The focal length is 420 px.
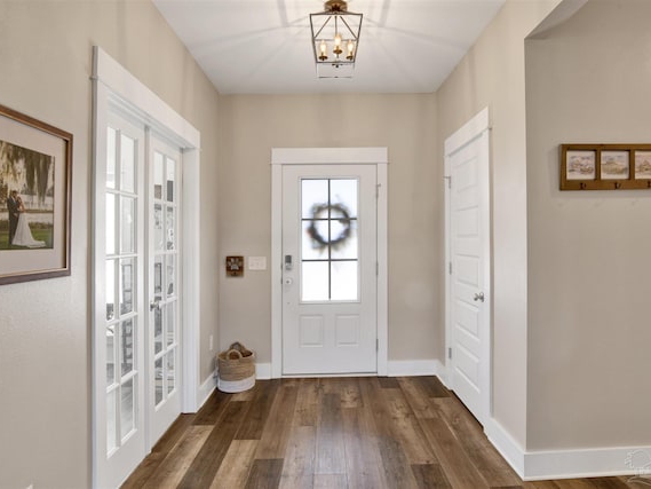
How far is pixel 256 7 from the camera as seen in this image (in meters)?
2.49

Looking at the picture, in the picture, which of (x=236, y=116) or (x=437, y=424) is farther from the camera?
(x=236, y=116)

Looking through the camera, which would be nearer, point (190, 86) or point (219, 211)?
point (190, 86)

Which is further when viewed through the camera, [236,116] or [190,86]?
[236,116]

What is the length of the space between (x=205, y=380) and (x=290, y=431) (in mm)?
939

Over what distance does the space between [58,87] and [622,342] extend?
294 centimetres

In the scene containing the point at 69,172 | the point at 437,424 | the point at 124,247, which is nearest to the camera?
the point at 69,172

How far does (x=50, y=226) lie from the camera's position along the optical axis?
4.96 feet

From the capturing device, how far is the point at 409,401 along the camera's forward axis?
330cm

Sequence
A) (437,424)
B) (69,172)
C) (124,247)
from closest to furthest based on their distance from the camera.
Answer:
(69,172), (124,247), (437,424)

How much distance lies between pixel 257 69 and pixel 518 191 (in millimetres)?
2206

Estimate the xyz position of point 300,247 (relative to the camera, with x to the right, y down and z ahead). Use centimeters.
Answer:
(-23, 3, 386)

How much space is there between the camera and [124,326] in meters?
2.22

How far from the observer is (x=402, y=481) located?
2202 mm

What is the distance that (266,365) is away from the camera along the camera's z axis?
3830mm

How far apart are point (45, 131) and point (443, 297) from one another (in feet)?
10.5

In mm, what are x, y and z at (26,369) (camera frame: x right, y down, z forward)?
(-1004, 419, 1389)

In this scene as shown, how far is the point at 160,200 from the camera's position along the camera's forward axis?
2.73 metres

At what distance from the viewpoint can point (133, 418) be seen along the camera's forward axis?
7.63 ft

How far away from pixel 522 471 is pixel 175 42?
3.32m

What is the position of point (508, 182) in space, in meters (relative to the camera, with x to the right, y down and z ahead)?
(1.08, -0.36, 2.46)

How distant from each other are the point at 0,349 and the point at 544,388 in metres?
2.43

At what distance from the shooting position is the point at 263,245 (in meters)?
3.86
